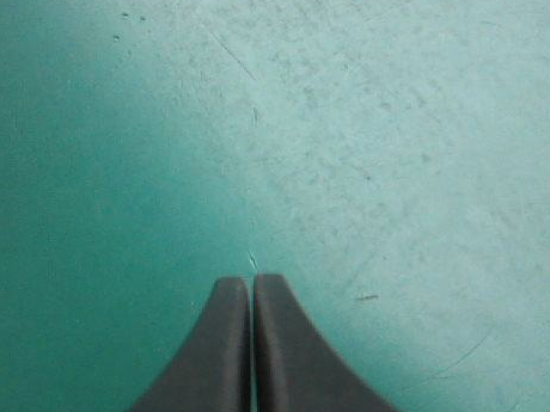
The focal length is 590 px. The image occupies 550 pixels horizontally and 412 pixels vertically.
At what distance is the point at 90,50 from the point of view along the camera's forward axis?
30.0 cm

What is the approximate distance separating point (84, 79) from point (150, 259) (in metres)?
0.103

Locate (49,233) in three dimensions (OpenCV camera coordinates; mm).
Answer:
(-108, 13, 280)

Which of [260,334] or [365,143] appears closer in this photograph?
[260,334]

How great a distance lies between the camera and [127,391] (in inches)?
10.11

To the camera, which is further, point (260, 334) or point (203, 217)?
point (203, 217)

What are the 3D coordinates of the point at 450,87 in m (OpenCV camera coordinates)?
(0.077, -0.052, 0.263)

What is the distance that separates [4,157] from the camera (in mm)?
294

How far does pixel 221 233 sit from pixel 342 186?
2.27 inches

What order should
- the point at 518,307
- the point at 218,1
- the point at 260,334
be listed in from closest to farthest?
the point at 260,334 < the point at 518,307 < the point at 218,1

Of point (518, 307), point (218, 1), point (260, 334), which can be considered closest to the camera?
point (260, 334)

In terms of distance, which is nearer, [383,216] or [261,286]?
[261,286]

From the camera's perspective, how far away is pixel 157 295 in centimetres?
26.4

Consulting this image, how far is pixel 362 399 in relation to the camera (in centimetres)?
7.6

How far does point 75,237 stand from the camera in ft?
0.909

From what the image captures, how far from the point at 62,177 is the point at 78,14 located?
91 mm

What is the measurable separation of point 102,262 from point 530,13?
0.729ft

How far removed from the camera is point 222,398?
76mm

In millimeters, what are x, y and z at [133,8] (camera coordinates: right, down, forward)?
(-74, -104, 301)

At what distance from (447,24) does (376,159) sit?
2.81 inches

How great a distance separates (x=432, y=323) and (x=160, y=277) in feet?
0.381

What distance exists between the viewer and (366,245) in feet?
0.833

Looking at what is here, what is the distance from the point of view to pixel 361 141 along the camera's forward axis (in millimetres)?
264
